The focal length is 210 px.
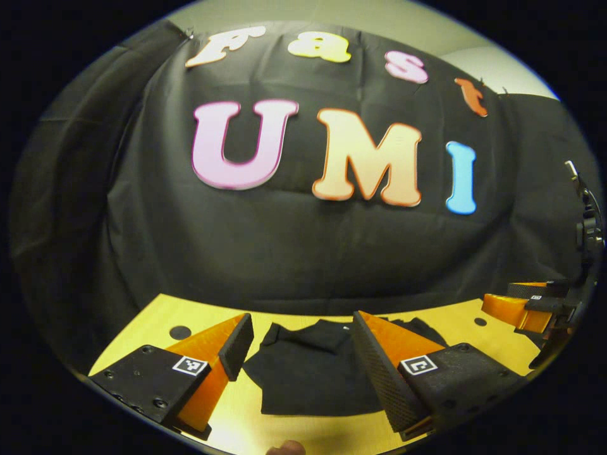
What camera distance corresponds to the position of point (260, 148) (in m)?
0.473

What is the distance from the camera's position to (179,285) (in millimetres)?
558

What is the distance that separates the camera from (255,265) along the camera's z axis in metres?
0.539

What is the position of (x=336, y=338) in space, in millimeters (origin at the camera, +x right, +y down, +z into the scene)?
(69, 262, 354)

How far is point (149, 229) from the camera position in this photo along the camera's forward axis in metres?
0.511

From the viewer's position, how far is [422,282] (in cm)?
58.5

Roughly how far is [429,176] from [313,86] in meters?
0.460

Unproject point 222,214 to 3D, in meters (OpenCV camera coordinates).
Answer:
(-0.217, -0.040, 0.503)

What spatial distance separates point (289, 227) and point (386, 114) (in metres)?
0.474

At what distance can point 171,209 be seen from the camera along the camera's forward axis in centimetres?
49.8

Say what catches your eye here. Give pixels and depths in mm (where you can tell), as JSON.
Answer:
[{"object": "garment", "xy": [311, 373], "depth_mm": 251}, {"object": "bench", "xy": [469, 328]}]

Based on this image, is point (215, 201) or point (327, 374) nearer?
point (327, 374)

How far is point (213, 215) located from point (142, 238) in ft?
1.027

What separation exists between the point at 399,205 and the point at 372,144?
0.206 meters

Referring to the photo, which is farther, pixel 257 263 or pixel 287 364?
pixel 257 263

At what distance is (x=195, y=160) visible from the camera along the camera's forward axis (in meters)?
0.473

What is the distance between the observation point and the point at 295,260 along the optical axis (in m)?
0.539

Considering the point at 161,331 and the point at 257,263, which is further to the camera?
the point at 257,263
